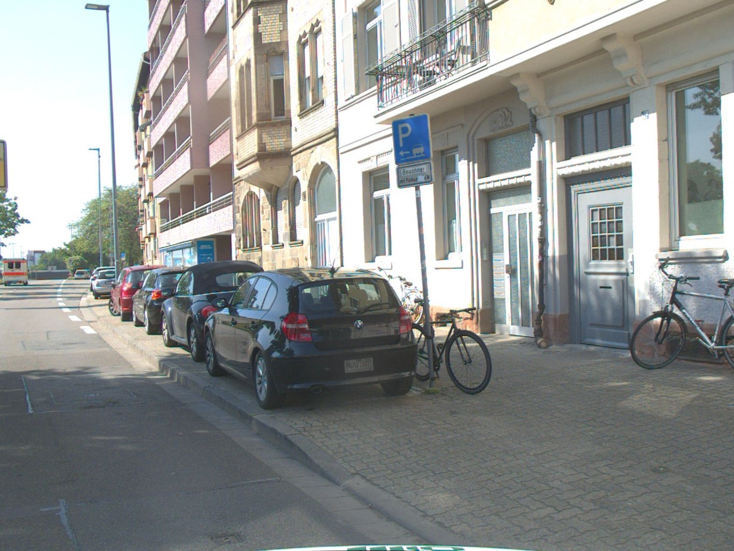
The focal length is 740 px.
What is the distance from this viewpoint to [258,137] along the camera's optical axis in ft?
72.3

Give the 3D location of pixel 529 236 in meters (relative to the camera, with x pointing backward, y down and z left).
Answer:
(-12.26, -0.61, -2.68)

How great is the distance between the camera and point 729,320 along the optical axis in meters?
8.23

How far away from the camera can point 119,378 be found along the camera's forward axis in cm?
1111

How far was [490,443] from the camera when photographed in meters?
6.13

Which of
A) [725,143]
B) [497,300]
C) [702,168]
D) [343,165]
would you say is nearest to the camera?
[725,143]

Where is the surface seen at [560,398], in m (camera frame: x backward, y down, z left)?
(-7.53, 1.19, -1.96)

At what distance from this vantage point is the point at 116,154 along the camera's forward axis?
83.5ft

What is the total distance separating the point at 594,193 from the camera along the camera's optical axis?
1089cm

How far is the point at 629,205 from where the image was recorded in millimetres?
10325

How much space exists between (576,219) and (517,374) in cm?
321

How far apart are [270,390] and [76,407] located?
2.59 meters

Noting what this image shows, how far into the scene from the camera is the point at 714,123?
30.0 feet

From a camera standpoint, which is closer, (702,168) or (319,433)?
(319,433)

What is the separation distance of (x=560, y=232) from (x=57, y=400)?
24.4 feet

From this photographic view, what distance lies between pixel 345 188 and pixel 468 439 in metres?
12.6

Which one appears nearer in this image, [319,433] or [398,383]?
[319,433]

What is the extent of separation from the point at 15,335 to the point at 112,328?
242 cm

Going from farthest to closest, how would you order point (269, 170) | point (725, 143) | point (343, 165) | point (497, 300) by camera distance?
point (269, 170) > point (343, 165) > point (497, 300) > point (725, 143)

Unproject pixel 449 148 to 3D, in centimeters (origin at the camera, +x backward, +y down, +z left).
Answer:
(-1431, -233, -159)

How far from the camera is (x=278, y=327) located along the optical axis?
7.28 metres

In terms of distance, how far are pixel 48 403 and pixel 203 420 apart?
8.08ft
